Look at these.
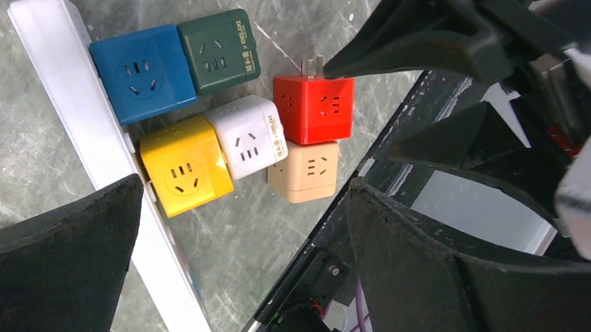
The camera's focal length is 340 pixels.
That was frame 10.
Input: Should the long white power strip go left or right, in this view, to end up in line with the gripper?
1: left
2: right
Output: 2: right
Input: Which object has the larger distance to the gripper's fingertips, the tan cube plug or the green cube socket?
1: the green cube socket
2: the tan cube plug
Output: 2: the tan cube plug
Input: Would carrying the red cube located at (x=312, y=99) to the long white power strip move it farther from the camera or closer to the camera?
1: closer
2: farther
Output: 1: closer
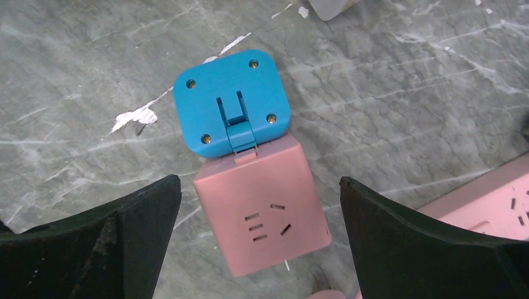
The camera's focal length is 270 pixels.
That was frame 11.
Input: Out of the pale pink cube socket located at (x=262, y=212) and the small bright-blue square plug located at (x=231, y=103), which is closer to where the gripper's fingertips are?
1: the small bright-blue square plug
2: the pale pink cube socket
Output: 2: the pale pink cube socket
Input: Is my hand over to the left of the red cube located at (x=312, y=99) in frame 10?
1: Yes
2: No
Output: 1: Yes
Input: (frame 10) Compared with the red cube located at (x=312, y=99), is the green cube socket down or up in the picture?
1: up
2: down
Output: 1: up
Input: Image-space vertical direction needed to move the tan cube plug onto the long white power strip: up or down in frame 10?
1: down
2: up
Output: 2: up
